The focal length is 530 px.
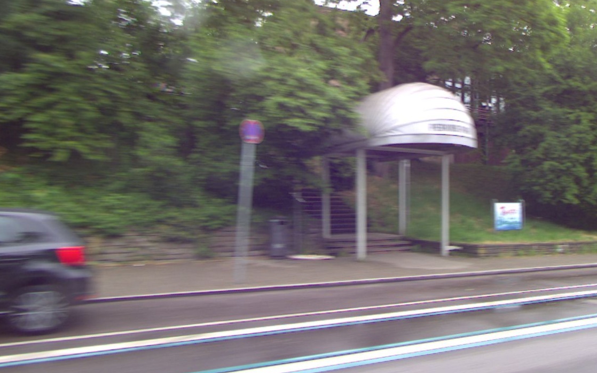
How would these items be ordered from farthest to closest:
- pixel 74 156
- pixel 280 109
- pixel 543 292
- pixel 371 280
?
1. pixel 74 156
2. pixel 280 109
3. pixel 371 280
4. pixel 543 292

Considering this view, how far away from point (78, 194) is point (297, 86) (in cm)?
577

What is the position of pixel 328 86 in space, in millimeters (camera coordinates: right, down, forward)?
(750, -2361, 12962)

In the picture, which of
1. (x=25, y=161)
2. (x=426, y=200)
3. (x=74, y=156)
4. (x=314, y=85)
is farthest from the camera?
(x=426, y=200)

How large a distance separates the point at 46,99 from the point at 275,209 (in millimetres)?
6065

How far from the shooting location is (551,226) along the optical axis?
17397mm

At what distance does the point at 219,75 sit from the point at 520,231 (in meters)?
10.3

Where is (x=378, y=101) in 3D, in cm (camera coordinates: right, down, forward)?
(203, -205, 1317)

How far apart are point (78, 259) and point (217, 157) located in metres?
8.81

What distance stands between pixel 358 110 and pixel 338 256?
12.2 feet

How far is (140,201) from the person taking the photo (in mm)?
13022

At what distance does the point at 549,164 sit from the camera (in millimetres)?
18254

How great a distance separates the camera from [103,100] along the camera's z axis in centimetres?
1299

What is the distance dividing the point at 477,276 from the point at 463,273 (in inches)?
17.1

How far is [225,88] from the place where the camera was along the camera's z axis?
15.5 m

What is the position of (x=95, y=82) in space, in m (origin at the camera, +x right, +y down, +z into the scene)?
(-5.37, -2.66, 14.50)

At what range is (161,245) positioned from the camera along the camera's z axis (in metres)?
12.8

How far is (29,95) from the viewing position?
42.6 feet

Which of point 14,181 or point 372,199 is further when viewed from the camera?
point 372,199

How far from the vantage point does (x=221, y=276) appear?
408 inches

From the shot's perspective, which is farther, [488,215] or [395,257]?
[488,215]

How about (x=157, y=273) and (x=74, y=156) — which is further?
(x=74, y=156)

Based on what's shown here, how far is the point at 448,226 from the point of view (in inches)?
635
